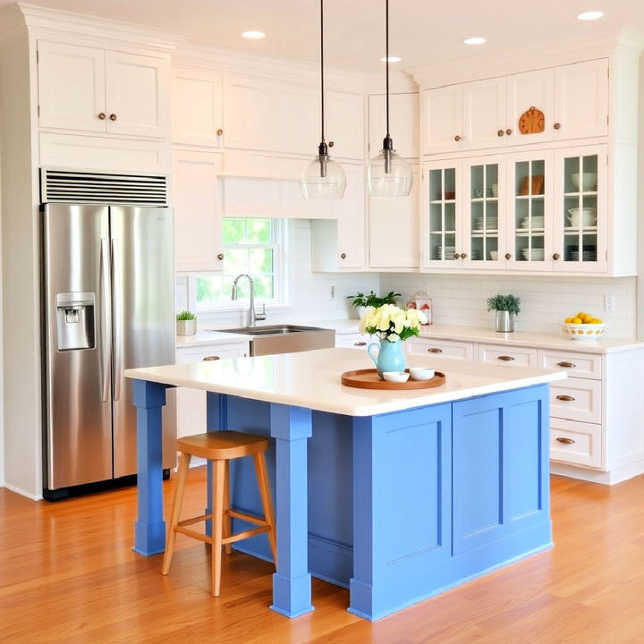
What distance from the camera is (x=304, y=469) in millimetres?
3510

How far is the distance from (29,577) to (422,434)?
1789 millimetres

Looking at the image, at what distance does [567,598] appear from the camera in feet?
12.0

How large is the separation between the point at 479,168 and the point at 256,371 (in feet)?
9.20

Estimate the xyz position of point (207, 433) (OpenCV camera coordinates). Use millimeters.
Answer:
(-506, 494, 4078)

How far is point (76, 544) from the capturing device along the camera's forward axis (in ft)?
14.3

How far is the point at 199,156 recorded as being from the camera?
5848 mm

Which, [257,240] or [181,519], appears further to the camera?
[257,240]

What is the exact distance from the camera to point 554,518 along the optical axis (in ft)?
15.6

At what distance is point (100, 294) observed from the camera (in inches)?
201

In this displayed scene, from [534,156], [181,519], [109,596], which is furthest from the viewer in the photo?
[534,156]

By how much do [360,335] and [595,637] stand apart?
3.65 meters

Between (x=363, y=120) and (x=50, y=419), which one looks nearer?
(x=50, y=419)

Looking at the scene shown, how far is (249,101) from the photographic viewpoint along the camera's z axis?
6.08 metres

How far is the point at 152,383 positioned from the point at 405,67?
3.30 metres

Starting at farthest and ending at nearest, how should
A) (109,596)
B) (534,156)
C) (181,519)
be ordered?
(534,156) → (181,519) → (109,596)

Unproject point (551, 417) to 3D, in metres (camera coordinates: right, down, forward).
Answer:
(1.42, 0.59, 5.67)

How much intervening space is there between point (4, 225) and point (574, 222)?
135 inches

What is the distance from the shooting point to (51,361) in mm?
5000

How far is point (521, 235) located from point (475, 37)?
1311 mm

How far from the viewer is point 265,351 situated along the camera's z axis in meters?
6.12

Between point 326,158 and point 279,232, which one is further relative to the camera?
point 279,232

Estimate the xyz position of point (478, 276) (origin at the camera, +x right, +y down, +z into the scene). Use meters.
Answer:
(1.14, -0.33, 6.74)
